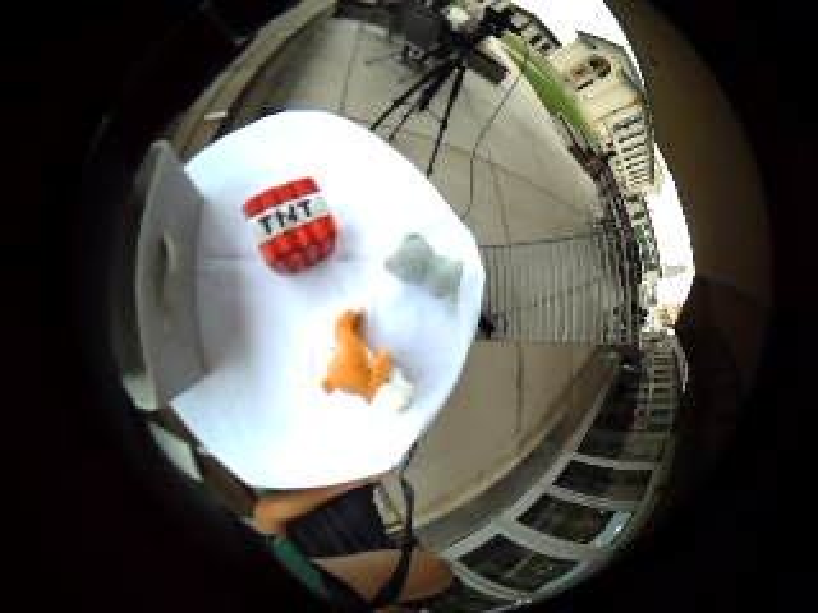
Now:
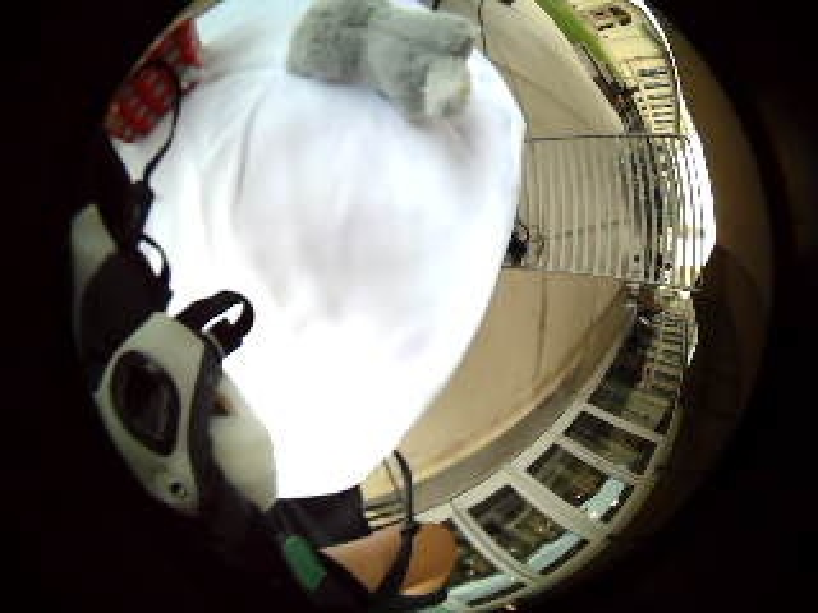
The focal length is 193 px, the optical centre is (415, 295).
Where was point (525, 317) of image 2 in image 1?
[503, 379]
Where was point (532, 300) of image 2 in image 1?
[509, 363]
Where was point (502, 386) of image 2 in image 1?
[484, 443]
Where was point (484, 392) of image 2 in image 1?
[467, 448]
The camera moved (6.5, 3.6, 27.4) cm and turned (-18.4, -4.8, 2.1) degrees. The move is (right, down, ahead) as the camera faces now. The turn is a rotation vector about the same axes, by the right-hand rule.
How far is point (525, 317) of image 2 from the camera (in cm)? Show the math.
Same point in image 1: (503, 379)
Lens distortion: too large to triangulate
Estimated depth ≈ 185.5 cm
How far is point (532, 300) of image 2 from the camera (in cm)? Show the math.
Same point in image 1: (509, 363)
Lens distortion: too large to triangulate
Estimated depth ≈ 188.6 cm
